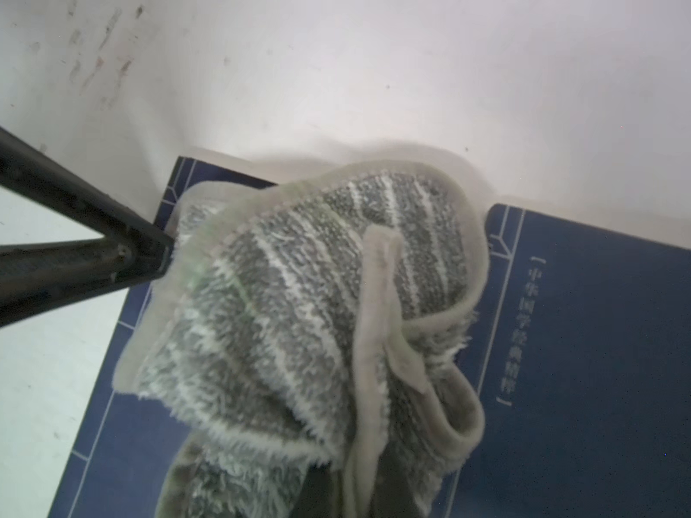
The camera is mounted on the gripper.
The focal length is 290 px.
The cloth @ x=293, y=314 appears at a camera distance of 8 centimeters.
Going straight from the cloth @ x=293, y=314 to the thin book @ x=114, y=425 covers 11 centimeters.
Looking through the camera, the thin book @ x=114, y=425 is about 12 centimeters away.
The camera is separated from pixel x=33, y=166 by 8 centimeters.
From where the picture was taken, pixel x=212, y=47 is about 13 centimeters away.
Going straight from pixel x=643, y=263 to pixel x=173, y=163 covers 19 centimeters.
The camera is separated from pixel x=643, y=263 by 10 centimeters.
